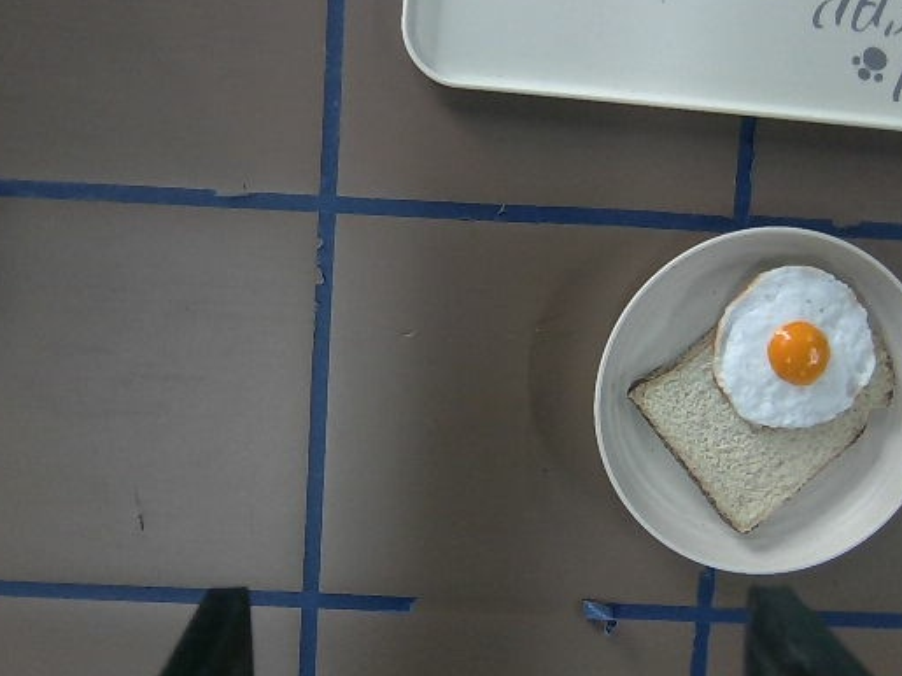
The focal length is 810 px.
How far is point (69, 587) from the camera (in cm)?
49.3
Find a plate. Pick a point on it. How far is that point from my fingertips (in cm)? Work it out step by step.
Where the fingertips would meet: pixel (491, 607), depth ≈ 16.0 cm
Plate: pixel (866, 484), depth ≈ 47.9 cm
Ahead = object depth - fingertip depth = 47.9 - 16.0 = 31.9 cm
Right of the fingertips ≈ 24.5 cm
Down from the fingertips ≈ 4.4 cm
Total distance = √(ahead² + right² + down²) = √(31.9² + 24.5² + 4.4²) = 40.5 cm
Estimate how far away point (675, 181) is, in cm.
47.4
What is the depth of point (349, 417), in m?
0.49
